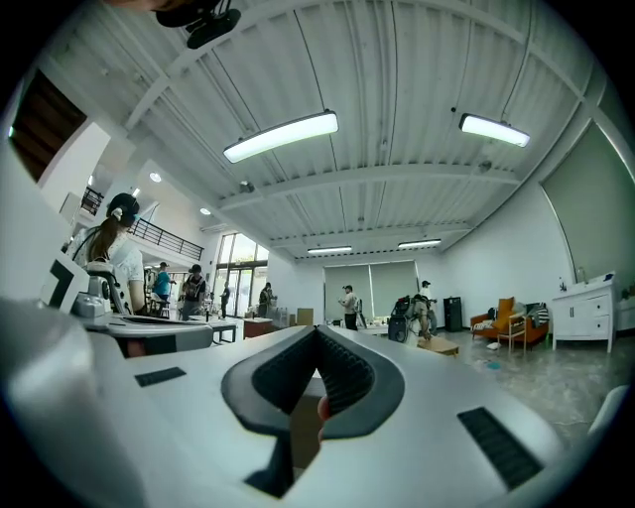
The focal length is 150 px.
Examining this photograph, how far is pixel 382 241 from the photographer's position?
174.51 inches

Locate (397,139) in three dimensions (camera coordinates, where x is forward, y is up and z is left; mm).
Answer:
(1421, 1373, -975)

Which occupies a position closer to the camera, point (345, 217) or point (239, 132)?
point (239, 132)

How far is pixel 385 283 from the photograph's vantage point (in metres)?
5.22

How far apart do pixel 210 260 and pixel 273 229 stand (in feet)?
17.75

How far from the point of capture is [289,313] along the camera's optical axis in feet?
17.98

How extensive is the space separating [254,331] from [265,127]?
3.61 m

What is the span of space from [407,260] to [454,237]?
1903mm

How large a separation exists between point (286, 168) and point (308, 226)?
5.858ft

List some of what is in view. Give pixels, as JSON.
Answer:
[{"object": "spray bottle", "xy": [324, 409]}]

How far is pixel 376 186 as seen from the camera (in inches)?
88.37

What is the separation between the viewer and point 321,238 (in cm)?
395.7

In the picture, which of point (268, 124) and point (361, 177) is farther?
point (361, 177)

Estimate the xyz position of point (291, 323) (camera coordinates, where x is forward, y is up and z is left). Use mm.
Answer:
(5312, -2673, 953)

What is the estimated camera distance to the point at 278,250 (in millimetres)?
4720

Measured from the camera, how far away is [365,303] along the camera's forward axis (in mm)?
5223

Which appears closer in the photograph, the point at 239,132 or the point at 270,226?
the point at 239,132

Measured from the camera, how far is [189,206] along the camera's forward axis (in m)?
6.12
